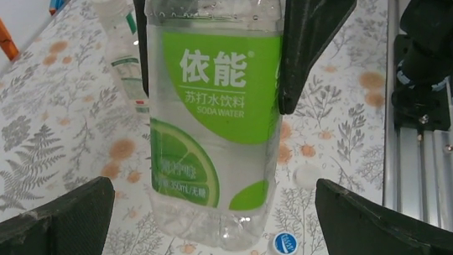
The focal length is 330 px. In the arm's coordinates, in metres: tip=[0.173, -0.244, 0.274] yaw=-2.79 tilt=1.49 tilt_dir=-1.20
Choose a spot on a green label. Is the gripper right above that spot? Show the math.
Green label: pixel (213, 101)
Going straight down, the gripper lands at: (212, 184)
Error right in the picture ≈ 0.006 m
Error up in the picture ≈ 0.015 m
Picture right, in the arm's axes = (cos(yaw), sin(yaw)) = (cos(-2.79), sin(-2.79)) = (-0.939, -0.344)
Picture up, in the arm's axes = (-sin(yaw), cos(yaw)) = (0.344, -0.939)
Move = error right * picture right + error up * picture up = 0.006 * (-0.939, -0.344) + 0.015 * (0.344, -0.939) = (0.000, -0.016) m
New position = tip + move = (0.173, -0.244) + (0.000, -0.016) = (0.173, -0.260) m
Distance to move = sqrt(0.000^2 + (-0.016)^2) = 0.016 m
Lined up (within 0.02 m)? 0.016 < 0.02, so yes
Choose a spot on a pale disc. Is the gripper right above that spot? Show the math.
Pale disc: pixel (307, 175)
Going straight down, the gripper lands at: (212, 184)
Error right in the picture ≈ 0.084 m
Error up in the picture ≈ 0.149 m
Picture right, in the arm's axes = (cos(yaw), sin(yaw)) = (cos(-2.79), sin(-2.79)) = (-0.939, -0.344)
Picture up, in the arm's axes = (-sin(yaw), cos(yaw)) = (0.344, -0.939)
Move = error right * picture right + error up * picture up = 0.084 * (-0.939, -0.344) + 0.149 * (0.344, -0.939) = (-0.028, -0.169) m
New position = tip + move = (0.173, -0.244) + (-0.028, -0.169) = (0.145, -0.413) m
Distance to move = sqrt((-0.028)^2 + (-0.169)^2) = 0.171 m
Lined up (within 0.02 m)? 0.171 >= 0.02, so no
